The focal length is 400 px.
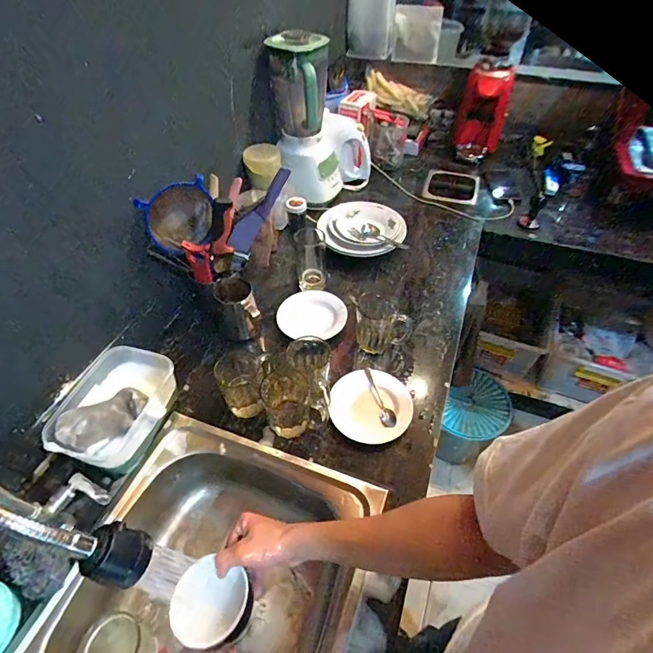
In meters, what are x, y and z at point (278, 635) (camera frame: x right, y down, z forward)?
(-0.072, 0.467, 0.605)

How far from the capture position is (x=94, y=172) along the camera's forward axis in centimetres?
67.2

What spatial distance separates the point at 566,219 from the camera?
115.2 cm

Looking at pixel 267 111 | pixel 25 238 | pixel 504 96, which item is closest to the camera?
pixel 25 238

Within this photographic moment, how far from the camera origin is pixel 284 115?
976mm

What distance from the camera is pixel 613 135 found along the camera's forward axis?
50.83 inches

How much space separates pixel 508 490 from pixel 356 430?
33.6 centimetres

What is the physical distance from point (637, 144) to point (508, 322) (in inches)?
27.08

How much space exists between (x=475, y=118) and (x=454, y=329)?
3.094 ft

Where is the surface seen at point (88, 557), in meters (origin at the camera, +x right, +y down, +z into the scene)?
(-0.208, 0.202, 0.350)

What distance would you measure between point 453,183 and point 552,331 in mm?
681

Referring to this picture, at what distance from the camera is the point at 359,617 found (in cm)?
52.0

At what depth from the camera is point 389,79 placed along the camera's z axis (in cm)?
139.6

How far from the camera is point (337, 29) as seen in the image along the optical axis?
1326mm

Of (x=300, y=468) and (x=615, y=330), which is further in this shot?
(x=615, y=330)

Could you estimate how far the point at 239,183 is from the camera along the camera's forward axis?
2.701ft

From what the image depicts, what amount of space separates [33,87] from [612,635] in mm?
868

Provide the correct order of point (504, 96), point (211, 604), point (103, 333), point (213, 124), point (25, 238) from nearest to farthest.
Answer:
point (211, 604), point (25, 238), point (103, 333), point (213, 124), point (504, 96)

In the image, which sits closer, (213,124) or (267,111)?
(213,124)

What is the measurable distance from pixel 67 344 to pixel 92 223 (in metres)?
0.220

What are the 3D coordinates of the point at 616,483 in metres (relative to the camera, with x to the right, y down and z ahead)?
(0.179, 0.097, 0.247)

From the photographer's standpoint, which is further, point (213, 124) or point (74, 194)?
point (213, 124)

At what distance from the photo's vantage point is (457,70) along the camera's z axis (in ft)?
4.367
